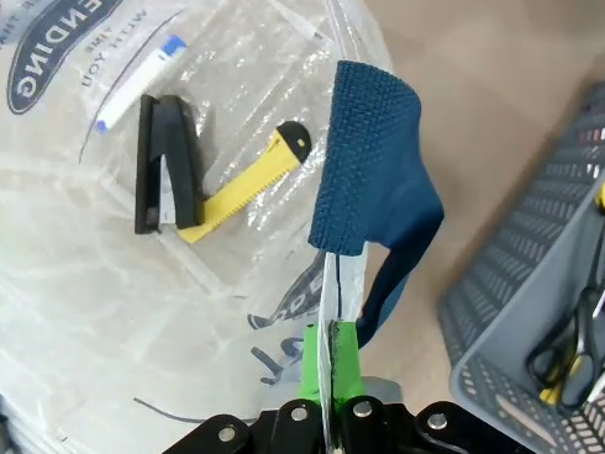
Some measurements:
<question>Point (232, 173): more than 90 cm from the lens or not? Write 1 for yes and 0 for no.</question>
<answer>0</answer>
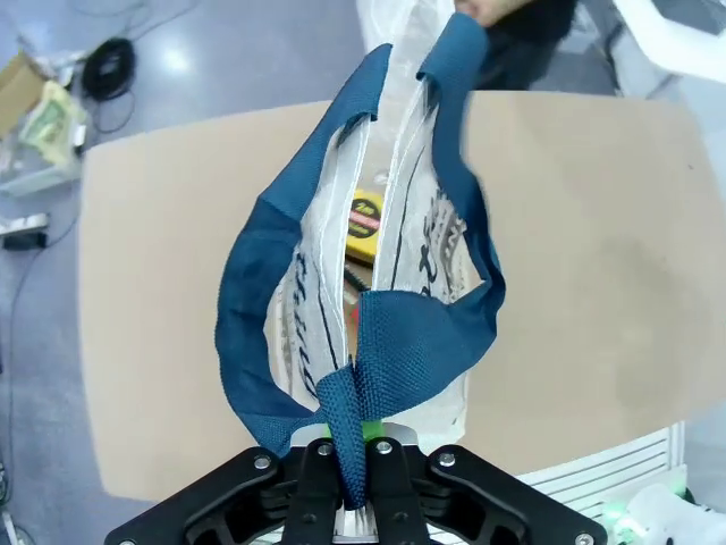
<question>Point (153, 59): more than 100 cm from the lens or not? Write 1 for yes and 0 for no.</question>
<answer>1</answer>
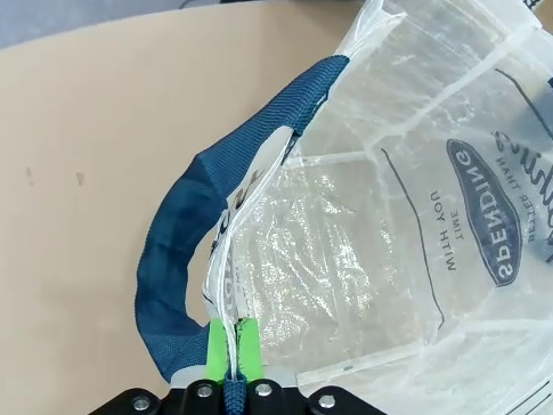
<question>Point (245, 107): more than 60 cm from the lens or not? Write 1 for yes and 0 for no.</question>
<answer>0</answer>
